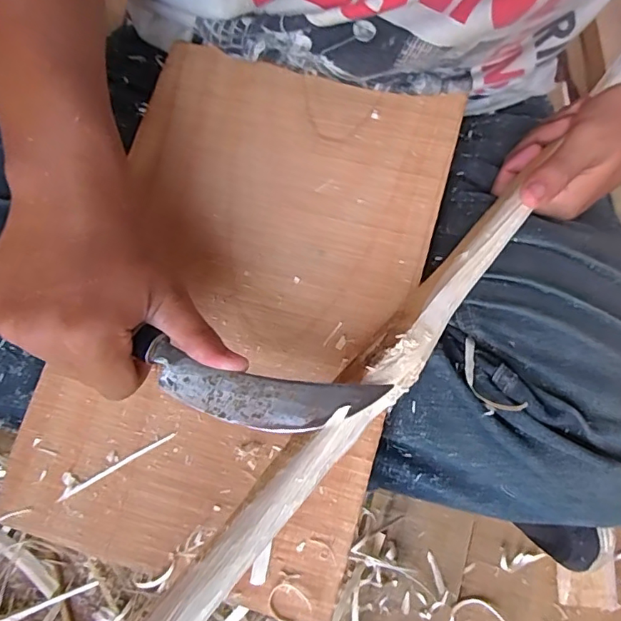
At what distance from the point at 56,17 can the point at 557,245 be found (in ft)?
0.972

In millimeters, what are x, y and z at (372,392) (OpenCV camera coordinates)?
(28, 36, 226)

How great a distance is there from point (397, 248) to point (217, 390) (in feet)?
0.459

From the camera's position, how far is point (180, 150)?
346 mm

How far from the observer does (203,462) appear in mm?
289

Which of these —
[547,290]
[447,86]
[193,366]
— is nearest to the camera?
[193,366]

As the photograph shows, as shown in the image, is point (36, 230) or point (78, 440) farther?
point (78, 440)

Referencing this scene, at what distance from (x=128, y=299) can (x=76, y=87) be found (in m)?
0.114

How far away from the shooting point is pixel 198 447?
0.292 metres

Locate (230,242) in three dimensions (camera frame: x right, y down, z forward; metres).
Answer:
(-0.049, -0.042, 0.326)

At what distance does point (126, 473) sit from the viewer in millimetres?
293

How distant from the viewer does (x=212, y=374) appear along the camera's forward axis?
9.64 inches

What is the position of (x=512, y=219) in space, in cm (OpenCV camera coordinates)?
(11.6, -5.2, 29.0)

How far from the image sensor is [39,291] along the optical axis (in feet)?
0.770

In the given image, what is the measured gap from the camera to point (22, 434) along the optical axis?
0.302 m

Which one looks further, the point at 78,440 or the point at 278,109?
the point at 278,109

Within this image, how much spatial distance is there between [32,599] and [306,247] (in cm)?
36.6

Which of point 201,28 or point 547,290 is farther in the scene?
point 201,28

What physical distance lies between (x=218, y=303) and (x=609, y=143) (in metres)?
0.245

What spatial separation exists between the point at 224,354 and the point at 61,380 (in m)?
0.129

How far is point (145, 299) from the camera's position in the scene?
0.247m

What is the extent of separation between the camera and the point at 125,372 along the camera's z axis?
248 millimetres

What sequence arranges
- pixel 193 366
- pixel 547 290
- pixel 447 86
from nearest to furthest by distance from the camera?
pixel 193 366
pixel 547 290
pixel 447 86
